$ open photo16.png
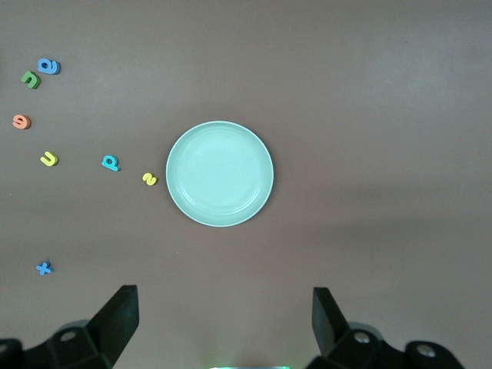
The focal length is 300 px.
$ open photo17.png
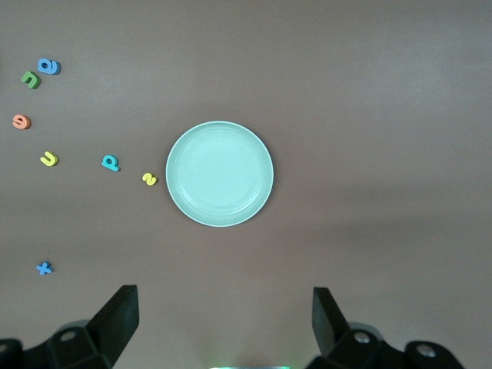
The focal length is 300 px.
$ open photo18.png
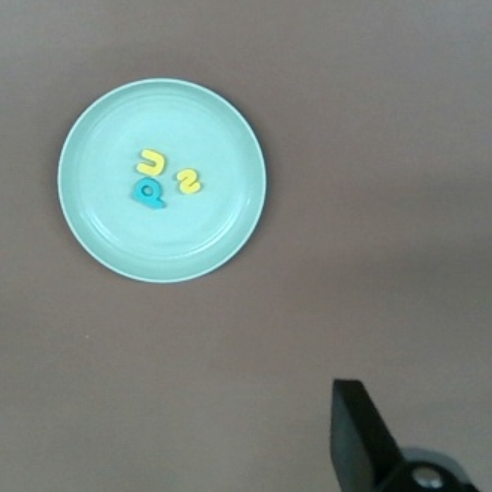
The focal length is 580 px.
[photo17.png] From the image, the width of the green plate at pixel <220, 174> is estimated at 7.9 inches.
